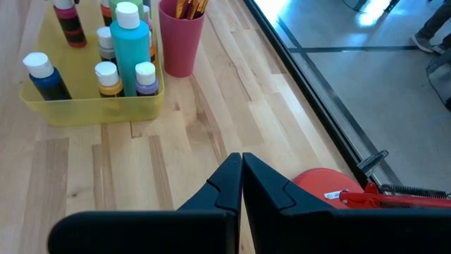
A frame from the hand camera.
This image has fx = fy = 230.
If the magenta cup is tapped gently on its right side as the camera sees it, so it shifts a bit, are the white cap at (36,62) and the magenta cup closer together or further apart afterwards?
Answer: closer together
From the camera's view, which side of the magenta cup should I push, right or left, to slide it toward the white cap at (36,62)?
Answer: right
If someone accidentally deleted half the image and the part of the yellow tray at (91,109) vanished, which half went, right or left?
Answer: left
